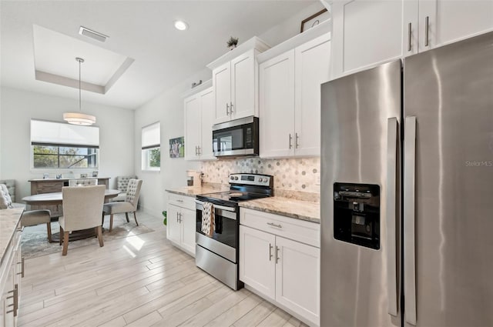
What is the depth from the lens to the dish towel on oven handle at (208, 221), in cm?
243.9
